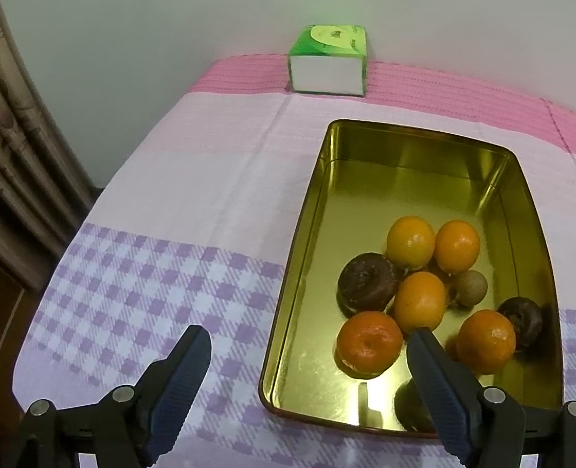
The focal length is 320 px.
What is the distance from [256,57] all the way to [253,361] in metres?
0.477

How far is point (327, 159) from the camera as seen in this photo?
26.8 cm

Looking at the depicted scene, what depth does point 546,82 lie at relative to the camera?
0.344 metres

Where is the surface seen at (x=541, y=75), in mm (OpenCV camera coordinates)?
(406, -266, 341)

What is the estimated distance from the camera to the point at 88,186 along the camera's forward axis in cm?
95.8

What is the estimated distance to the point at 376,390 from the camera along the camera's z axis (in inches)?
6.90

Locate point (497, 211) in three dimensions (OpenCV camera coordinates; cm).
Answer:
(19.3, -2.3, 24.6)

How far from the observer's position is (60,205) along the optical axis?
0.845 m

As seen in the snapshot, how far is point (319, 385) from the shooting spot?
181 mm

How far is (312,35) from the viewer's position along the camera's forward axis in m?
0.373

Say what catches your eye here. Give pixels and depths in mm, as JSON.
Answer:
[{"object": "green tissue box", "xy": [328, 59], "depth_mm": 341}, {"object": "tin", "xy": [300, 226], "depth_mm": 200}]

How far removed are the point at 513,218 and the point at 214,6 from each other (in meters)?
0.530

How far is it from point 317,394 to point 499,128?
0.373m

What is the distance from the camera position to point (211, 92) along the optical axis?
1.368 ft

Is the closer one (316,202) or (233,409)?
(233,409)

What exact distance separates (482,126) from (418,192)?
0.168 m

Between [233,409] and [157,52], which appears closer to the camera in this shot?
[233,409]

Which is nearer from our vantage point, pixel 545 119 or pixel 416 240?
pixel 416 240
